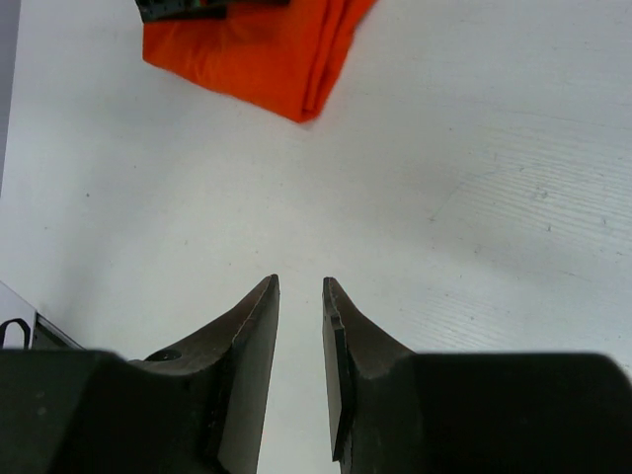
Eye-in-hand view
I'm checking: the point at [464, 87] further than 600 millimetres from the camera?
nope
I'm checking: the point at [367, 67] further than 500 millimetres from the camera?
nope
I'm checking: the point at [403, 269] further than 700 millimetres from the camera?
nope
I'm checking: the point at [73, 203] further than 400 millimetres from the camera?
yep
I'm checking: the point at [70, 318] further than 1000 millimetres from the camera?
nope
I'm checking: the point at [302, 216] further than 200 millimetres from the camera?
yep
